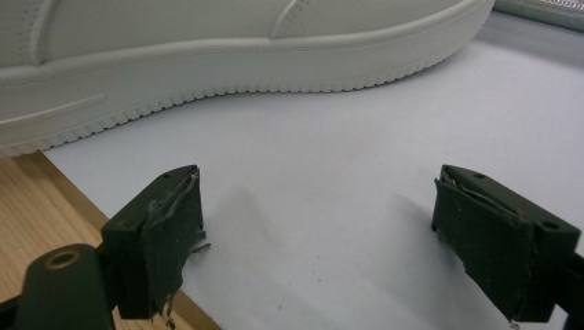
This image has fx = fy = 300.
- How far from the camera would you say the white mat seen at (x=345, y=180) is (mm)? No need to be exact. Don't use digits.
- One hundred fifteen millimetres
- What is the distance between the white mat seen at (x=345, y=180) and the spot at pixel (x=360, y=216), measured point to point (mm)? No need to be exact. Don't use digits.
- Sixteen millimetres
- Which is closer: the spot at pixel (x=362, y=85), the spot at pixel (x=28, y=92)?
- The spot at pixel (x=28, y=92)
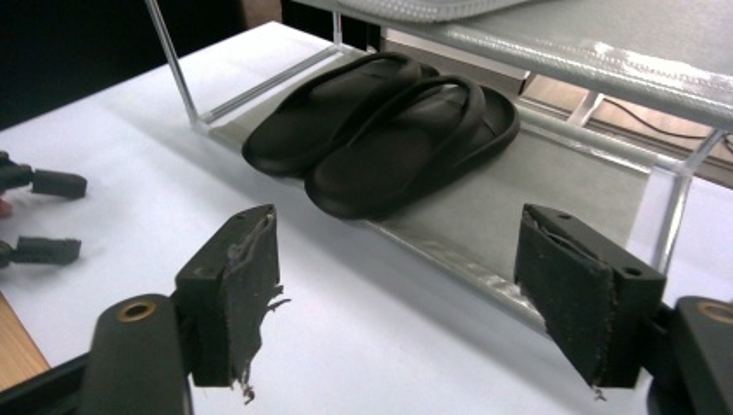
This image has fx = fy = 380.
- How far from the camera would you say the spot at pixel (x=410, y=372) is (mm)? No need to be exact. Don't use digits.
- Two hundred fifty-nine millimetres
- What is the distance between the black rubber slippers seen at (x=381, y=130) and the spot at pixel (x=426, y=30), measured point to point (mm)? No need to be exact. Don't use digits.
- One hundred ninety-eight millimetres
- Which is closer: the black rubber slippers seen at (x=381, y=130), the spot at pixel (x=116, y=30)?
- The black rubber slippers seen at (x=381, y=130)
